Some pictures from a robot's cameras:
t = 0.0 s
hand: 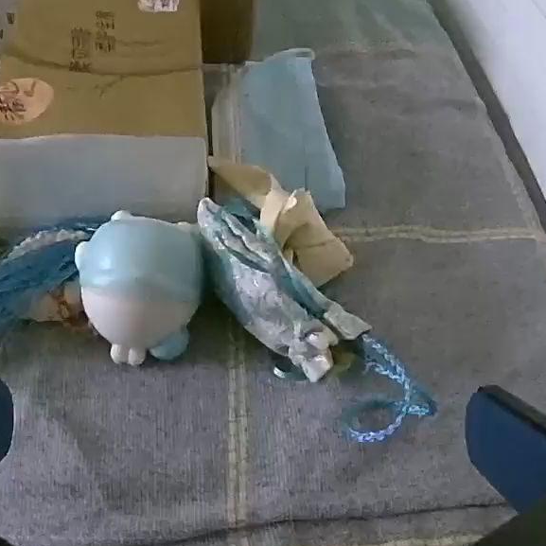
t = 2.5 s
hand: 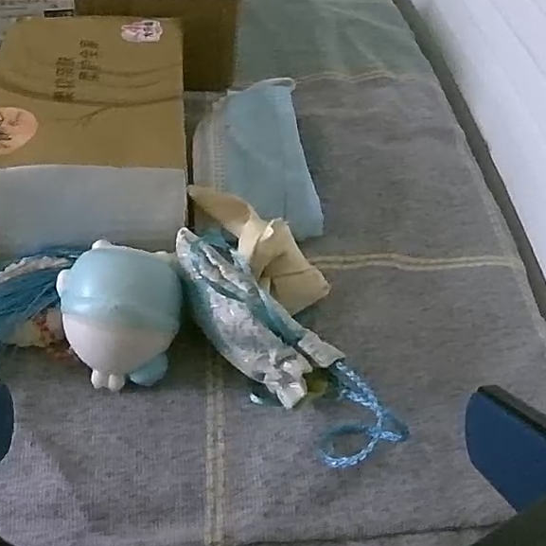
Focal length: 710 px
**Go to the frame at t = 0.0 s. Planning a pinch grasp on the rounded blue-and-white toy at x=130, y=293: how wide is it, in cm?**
Around 4.6 centimeters

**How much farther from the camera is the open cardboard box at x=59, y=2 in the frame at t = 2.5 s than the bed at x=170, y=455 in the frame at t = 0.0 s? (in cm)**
12.8 centimeters

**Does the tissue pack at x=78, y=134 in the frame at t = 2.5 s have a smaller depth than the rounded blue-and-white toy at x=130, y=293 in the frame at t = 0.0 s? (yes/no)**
No

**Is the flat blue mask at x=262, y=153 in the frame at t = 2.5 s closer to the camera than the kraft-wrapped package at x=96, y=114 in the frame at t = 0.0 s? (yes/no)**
No

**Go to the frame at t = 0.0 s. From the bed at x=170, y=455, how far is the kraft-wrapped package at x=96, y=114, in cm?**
Around 13.4 centimeters

